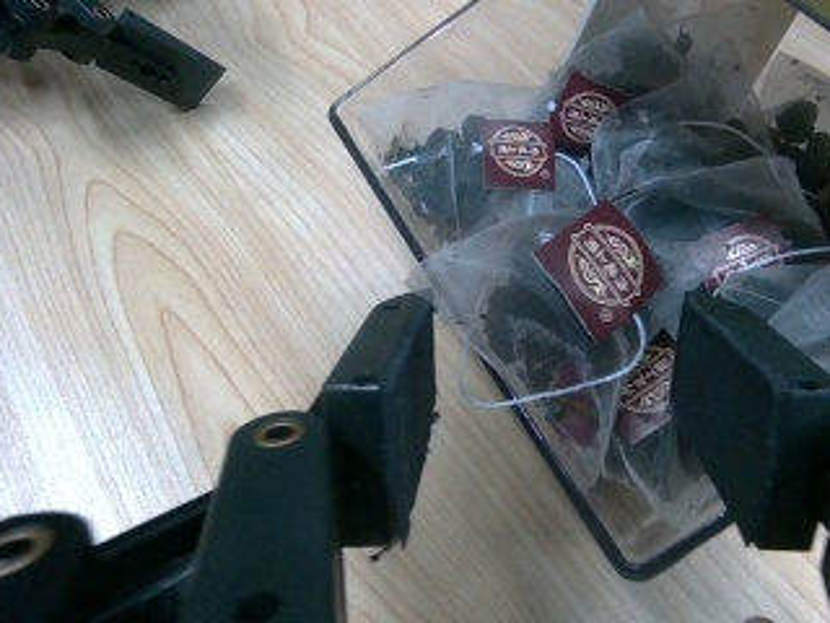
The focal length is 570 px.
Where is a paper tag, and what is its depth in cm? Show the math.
Position in the image: (597, 263)
Edges: (571, 227), (634, 310)
Size in the image = √((634 - 571)² + (310 - 227)²) = 104 px
True size ≈ 2.3 cm
Distance from the camera = focal length · true size / size in the image = 570 · 2.3 / 104 = 12.6 cm
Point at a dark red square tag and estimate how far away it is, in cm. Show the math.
Position in the image: (590, 99)
Edges: (566, 149), (600, 87)
Size in the image = √((600 - 566)² + (149 - 87)²) = 71 px
True size ≈ 1.8 cm
Distance from the camera = focal length · true size / size in the image = 570 · 1.8 / 71 = 14.5 cm
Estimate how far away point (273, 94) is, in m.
0.25
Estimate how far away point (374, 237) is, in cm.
21.8
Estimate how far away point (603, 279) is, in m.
0.12
